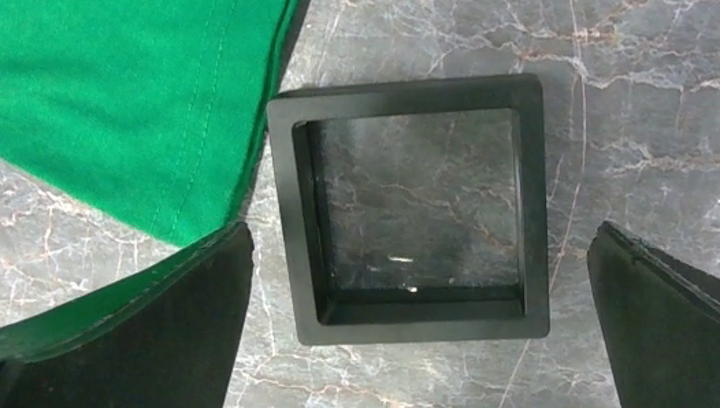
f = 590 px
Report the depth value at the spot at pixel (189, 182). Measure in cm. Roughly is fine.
~18 centimeters

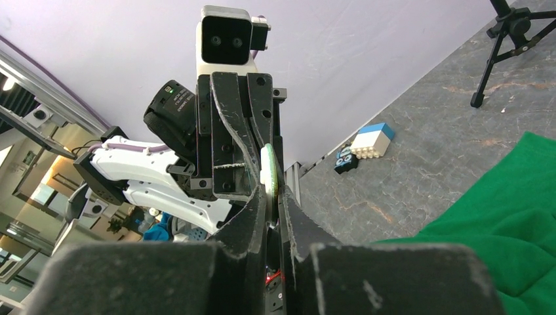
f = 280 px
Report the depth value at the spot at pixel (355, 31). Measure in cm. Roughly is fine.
~62 centimeters

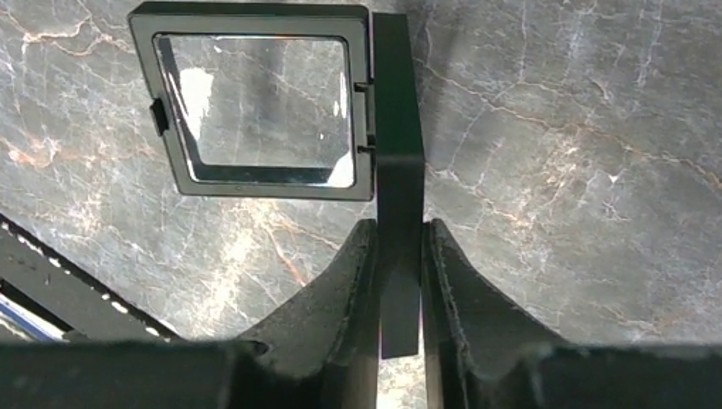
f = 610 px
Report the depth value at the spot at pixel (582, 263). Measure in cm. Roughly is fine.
~21 centimeters

